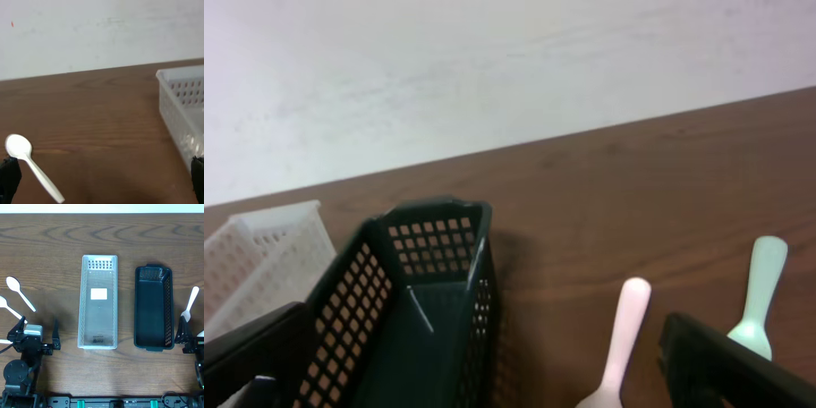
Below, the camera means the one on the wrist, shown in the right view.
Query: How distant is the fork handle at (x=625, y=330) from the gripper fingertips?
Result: approx. 8.7 inches
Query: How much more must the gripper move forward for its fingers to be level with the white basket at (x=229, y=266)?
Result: approx. 9.9 inches
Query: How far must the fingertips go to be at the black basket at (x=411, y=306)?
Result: approx. 11.2 inches
